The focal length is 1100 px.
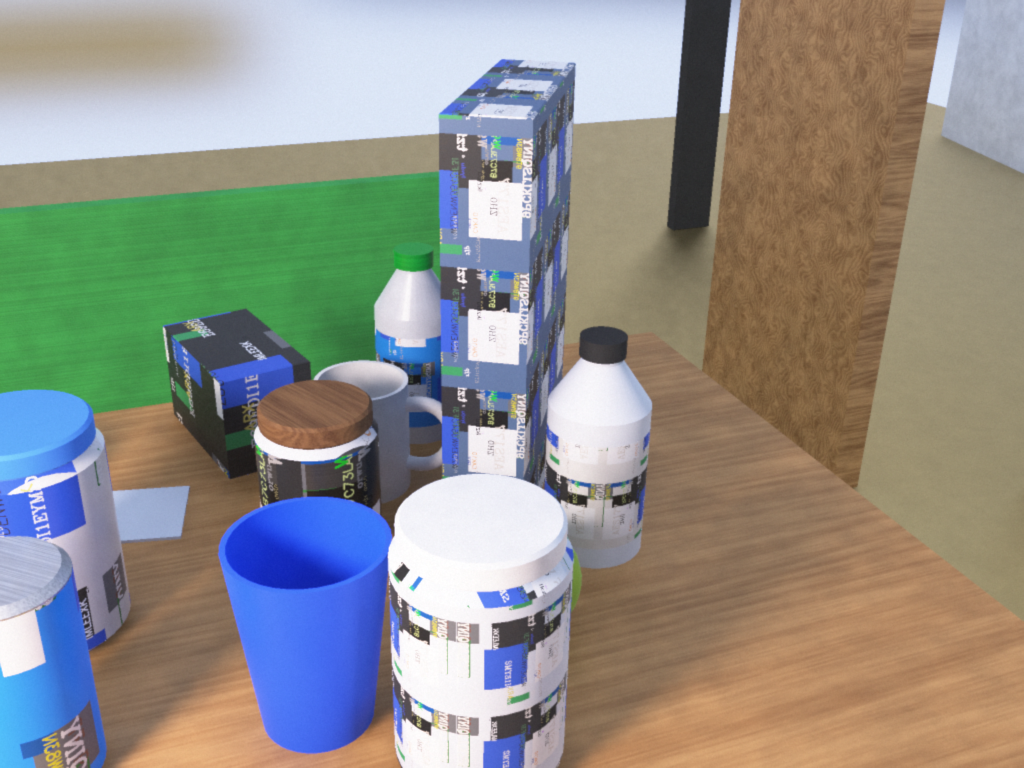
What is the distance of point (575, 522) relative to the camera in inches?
27.99

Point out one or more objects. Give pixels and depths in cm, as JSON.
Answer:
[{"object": "jar", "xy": [318, 444], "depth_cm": 67.8}, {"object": "box", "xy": [227, 381], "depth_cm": 78.3}]

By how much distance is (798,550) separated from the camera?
74.6cm

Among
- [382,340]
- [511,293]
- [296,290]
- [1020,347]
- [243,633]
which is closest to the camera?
[243,633]

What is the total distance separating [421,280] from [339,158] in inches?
167.33

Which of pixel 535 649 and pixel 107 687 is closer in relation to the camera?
pixel 535 649

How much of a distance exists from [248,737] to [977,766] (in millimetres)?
381

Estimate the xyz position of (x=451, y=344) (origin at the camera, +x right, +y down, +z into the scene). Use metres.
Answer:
(-0.037, -0.024, 0.676)

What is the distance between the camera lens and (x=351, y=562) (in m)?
0.592

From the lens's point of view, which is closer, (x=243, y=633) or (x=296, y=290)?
(x=243, y=633)

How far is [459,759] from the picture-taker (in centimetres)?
52.2

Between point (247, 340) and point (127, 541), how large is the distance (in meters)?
0.185

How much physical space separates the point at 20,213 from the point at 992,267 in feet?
11.279

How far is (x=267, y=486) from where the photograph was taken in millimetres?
700

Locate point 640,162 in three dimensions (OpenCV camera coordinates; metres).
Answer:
(0.578, -0.997, 4.951)

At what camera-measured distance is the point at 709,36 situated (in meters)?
3.787

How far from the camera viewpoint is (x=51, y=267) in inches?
43.08

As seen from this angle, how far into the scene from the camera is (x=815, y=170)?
2293 mm
